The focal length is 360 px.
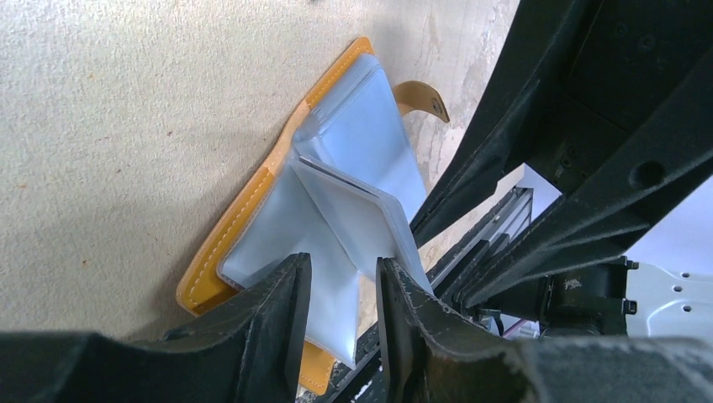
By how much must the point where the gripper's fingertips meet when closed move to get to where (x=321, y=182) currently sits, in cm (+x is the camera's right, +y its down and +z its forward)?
(-0.9, -3.4, 0.4)

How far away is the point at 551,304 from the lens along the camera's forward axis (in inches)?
14.52

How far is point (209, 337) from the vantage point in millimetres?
68

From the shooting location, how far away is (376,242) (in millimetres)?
159

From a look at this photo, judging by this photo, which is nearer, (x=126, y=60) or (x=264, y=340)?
(x=264, y=340)

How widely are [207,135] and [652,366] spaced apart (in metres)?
0.133

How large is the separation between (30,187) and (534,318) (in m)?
0.414

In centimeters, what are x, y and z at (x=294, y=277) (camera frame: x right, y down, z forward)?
(-2.3, 2.4, 12.1)

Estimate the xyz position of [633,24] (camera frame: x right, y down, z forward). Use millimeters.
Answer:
(92, -61, 121)

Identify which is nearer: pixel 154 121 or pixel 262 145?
pixel 154 121

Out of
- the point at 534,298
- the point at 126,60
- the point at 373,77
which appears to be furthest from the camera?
the point at 534,298

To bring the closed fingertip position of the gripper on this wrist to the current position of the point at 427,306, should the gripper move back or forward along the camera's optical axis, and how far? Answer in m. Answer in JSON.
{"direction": "back", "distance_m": 0.058}

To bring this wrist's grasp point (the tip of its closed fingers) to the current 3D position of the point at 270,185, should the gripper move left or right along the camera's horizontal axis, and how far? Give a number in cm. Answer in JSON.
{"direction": "left", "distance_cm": 2.9}

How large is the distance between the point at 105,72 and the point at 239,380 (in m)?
0.093

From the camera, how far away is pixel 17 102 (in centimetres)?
8.7

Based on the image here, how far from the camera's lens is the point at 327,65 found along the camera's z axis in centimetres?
17.8

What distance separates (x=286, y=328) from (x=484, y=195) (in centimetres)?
11.9

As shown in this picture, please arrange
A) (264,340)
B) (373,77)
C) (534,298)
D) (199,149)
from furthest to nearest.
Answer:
(534,298) > (373,77) > (199,149) > (264,340)

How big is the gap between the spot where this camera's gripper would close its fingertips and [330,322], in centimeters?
4.6

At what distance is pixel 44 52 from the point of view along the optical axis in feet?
0.295

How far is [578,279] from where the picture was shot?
36.7 cm

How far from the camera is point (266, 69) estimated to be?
148mm

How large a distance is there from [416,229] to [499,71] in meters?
0.075

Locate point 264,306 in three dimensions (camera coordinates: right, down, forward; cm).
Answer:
(-2.4, 2.5, 8.9)

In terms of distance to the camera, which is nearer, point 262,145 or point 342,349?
point 262,145

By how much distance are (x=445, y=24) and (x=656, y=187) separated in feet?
0.735

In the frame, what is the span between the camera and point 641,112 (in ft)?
0.433
